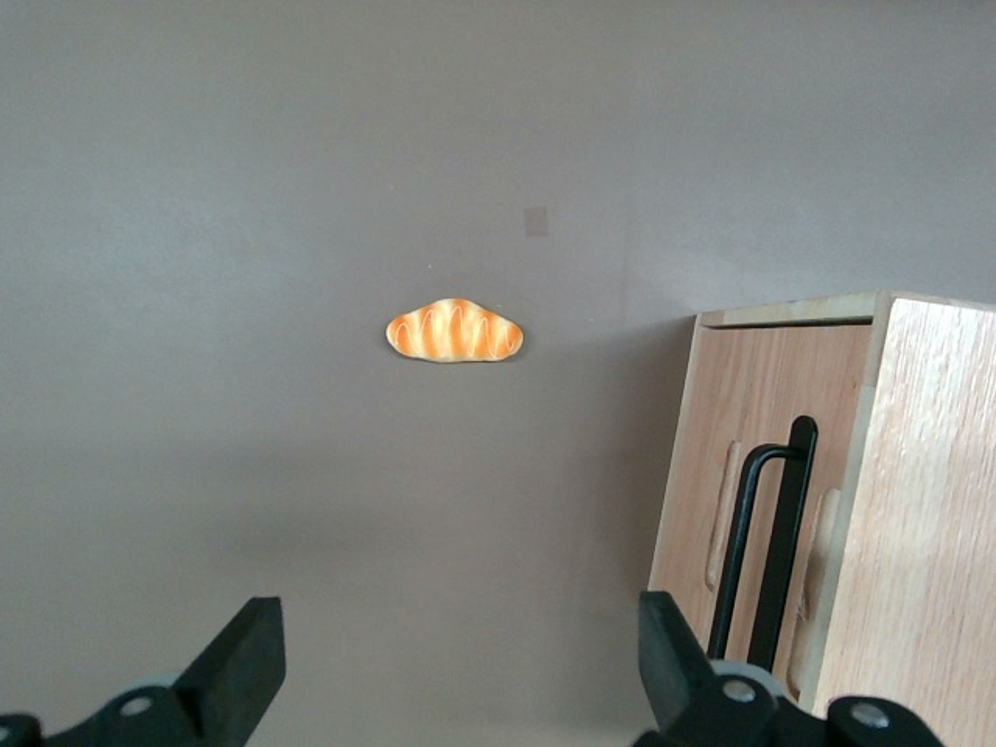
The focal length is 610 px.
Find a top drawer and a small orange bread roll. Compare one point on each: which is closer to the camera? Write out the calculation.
Top drawer: pixel (841, 452), depth ≈ 33.3 cm
Small orange bread roll: pixel (455, 333), depth ≈ 59.3 cm
Compare the depths: 33.3 < 59.3
Answer: top drawer
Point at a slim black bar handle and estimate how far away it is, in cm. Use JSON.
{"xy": [783, 537], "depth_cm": 37.5}
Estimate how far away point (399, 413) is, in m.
0.636
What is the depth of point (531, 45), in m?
0.608
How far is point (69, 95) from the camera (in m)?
0.615
